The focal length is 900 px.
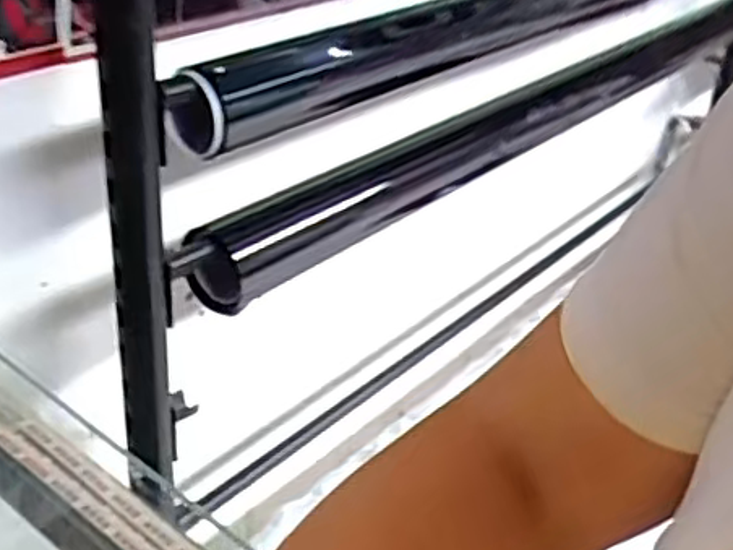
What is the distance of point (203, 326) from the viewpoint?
1.163 m

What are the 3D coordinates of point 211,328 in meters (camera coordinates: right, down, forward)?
(-0.202, 0.070, 1.175)

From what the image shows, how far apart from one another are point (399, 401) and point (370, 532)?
129.8cm

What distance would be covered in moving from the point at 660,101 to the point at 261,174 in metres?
1.339

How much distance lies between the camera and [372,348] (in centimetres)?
154.3

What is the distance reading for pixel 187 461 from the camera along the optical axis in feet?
4.160

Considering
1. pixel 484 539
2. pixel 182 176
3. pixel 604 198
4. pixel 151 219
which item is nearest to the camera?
pixel 484 539

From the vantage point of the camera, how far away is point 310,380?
141.9cm

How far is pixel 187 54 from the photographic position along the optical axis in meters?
0.965

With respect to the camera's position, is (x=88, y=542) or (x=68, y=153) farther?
(x=68, y=153)

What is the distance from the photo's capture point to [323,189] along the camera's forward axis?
1019 millimetres

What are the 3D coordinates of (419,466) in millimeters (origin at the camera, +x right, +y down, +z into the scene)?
(21, 75, 357)

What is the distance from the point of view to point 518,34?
120.7 cm

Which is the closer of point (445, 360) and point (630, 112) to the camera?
point (445, 360)

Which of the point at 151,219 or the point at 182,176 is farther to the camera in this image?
the point at 182,176

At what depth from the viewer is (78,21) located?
841 mm

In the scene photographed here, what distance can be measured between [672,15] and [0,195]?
1355 mm

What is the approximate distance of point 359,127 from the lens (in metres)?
1.196

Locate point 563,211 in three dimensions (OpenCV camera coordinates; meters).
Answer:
(0.436, -0.140, 2.001)

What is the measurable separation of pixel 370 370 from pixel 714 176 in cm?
124.1

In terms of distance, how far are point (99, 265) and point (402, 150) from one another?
398 mm

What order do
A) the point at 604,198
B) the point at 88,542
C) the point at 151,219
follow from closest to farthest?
the point at 88,542, the point at 151,219, the point at 604,198

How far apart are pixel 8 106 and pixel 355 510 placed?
0.630 m
